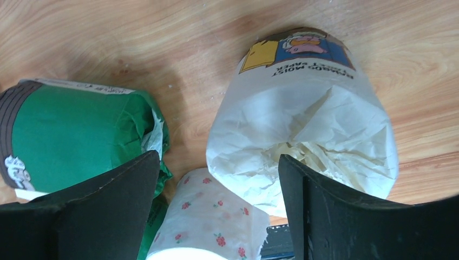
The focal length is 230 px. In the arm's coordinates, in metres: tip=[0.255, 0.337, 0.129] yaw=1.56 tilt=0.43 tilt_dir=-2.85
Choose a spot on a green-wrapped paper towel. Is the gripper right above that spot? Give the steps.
Green-wrapped paper towel: at (78, 127)
Where the gripper would land: (218, 155)
Error right in the picture ~ -0.119 m
Error up in the picture ~ 0.003 m
Picture right, in the arm's axes = (cos(yaw), sin(yaw)) = (cos(1.56), sin(1.56)) = (0.011, 1.000)
Picture up, in the arm's axes = (-sin(yaw), cos(yaw)) = (-1.000, 0.011)
Move = error right * picture right + error up * picture up = -0.119 * (0.011, 1.000) + 0.003 * (-1.000, 0.011) = (-0.004, -0.119) m
New position = tip + move = (0.255, 0.337) + (-0.004, -0.119) = (0.251, 0.218) m
Distance to move = sqrt((-0.004)**2 + (-0.119)**2) = 0.119 m
Lined up (within 0.02 m)? 0.119 >= 0.02, so no
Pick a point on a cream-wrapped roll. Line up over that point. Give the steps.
Cream-wrapped roll: at (214, 226)
Where the gripper would land: (218, 155)
Error right in the picture ~ -0.012 m
Error up in the picture ~ -0.098 m
Picture right, in the arm's axes = (cos(yaw), sin(yaw)) = (cos(1.56), sin(1.56)) = (0.011, 1.000)
Picture up, in the arm's axes = (-sin(yaw), cos(yaw)) = (-1.000, 0.011)
Move = error right * picture right + error up * picture up = -0.012 * (0.011, 1.000) + (-0.098) * (-1.000, 0.011) = (0.098, -0.013) m
New position = tip + move = (0.255, 0.337) + (0.098, -0.013) = (0.353, 0.324) m
Distance to move = sqrt(0.098**2 + (-0.013)**2) = 0.099 m
Lined up already (within 0.02 m)? 0.099 >= 0.02, so no
